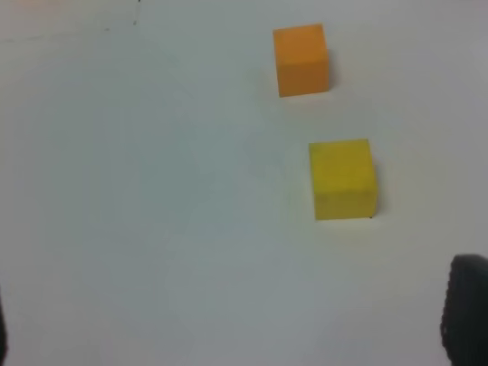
fingertip distance (the orange cube at (x=301, y=59)) ... 34 cm.
end effector to the yellow cube at (x=344, y=178) axial ... 23 cm.
the yellow cube at (x=344, y=178) offset from gripper (L/R) ... 9 cm to the right.
